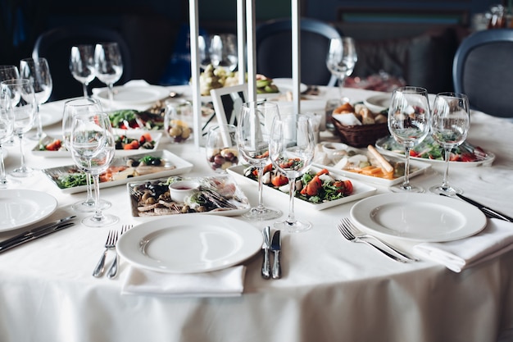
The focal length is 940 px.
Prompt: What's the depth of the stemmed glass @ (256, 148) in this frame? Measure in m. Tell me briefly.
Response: Estimated at 1.83 m.

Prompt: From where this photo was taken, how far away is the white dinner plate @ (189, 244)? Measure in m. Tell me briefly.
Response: Its depth is about 1.72 m.

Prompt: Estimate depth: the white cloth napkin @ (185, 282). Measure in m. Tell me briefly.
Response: The white cloth napkin @ (185, 282) sits about 1.59 m away.

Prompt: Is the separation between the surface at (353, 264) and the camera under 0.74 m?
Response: No.

